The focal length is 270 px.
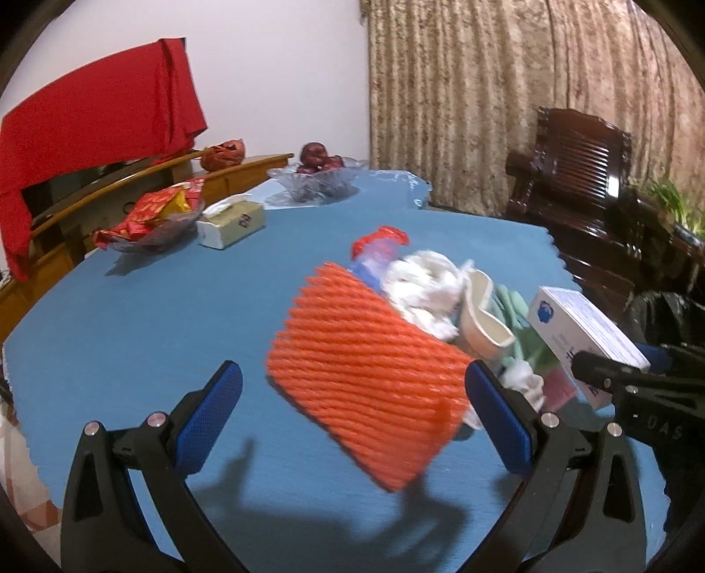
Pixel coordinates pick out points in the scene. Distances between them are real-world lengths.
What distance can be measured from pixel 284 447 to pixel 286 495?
1.45 inches

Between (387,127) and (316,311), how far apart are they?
8.276 feet

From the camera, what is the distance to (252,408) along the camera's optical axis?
0.19m

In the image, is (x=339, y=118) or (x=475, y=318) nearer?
(x=475, y=318)

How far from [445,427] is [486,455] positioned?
0.186ft

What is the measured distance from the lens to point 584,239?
34.76 inches

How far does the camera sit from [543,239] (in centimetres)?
40.7

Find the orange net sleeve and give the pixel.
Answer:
(366,370)

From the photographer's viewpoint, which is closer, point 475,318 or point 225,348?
point 475,318

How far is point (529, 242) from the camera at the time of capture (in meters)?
0.40

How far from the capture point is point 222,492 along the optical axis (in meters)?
0.13

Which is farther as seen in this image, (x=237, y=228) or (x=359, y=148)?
(x=359, y=148)

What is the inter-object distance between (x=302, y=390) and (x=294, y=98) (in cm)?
210.1

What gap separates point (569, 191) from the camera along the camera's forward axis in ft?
3.98

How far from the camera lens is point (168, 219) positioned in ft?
1.40

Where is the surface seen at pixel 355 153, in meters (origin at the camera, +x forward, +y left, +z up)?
(2.298, -0.011, 1.265)

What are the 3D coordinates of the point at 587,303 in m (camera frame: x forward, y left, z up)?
(0.152, -0.179, -0.011)

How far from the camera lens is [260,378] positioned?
0.22 m
